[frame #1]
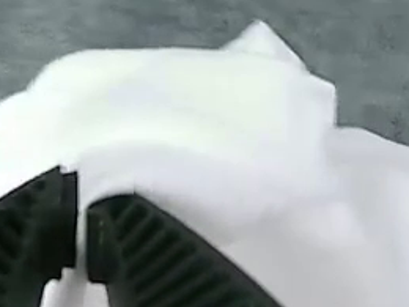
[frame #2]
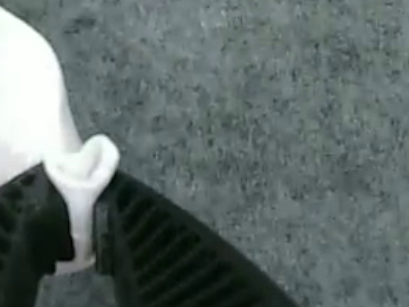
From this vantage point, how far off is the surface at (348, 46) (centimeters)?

20.2

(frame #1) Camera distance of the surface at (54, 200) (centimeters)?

12.4

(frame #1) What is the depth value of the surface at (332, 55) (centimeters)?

24.1

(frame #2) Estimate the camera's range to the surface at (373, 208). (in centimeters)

19.3

